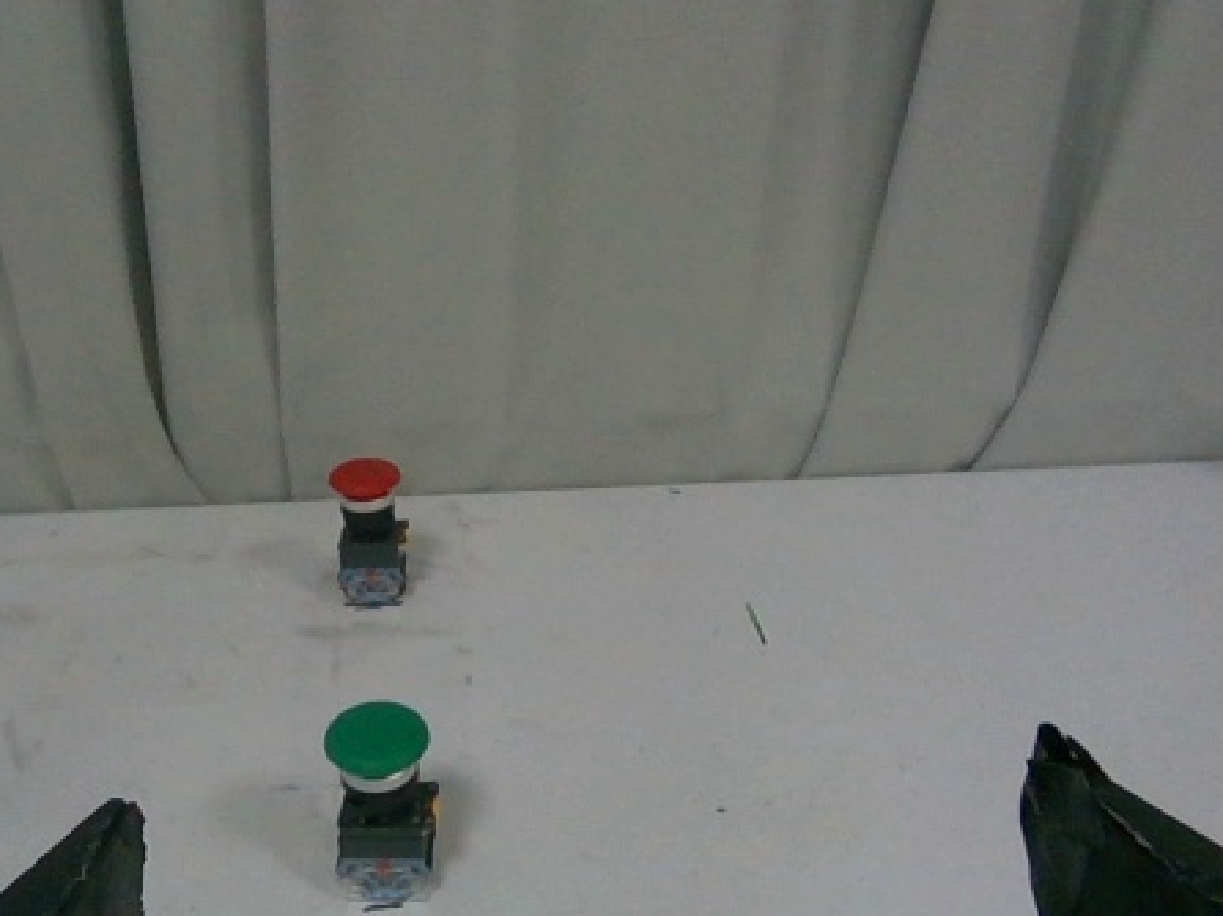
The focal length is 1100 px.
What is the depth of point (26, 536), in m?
0.688
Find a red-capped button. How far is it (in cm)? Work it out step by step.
Position in the image: (363, 478)
Edges: (330, 479), (398, 479)
Size in pixels = 398 − 330 = 68 px
Physical size ≈ 3.6 cm
Distance = focal length × physical size ÷ size in pixels = 1100 × 3.6 ÷ 68 = 58.2 cm
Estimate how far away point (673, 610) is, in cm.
59.4
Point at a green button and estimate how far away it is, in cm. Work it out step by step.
Position in the image: (377, 739)
Edges: (324, 740), (429, 740)
Size in pixels = 429 − 324 = 105 px
Physical size ≈ 3.7 cm
Distance = focal length × physical size ÷ size in pixels = 1100 × 3.7 ÷ 105 = 38.8 cm
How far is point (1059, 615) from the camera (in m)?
0.583
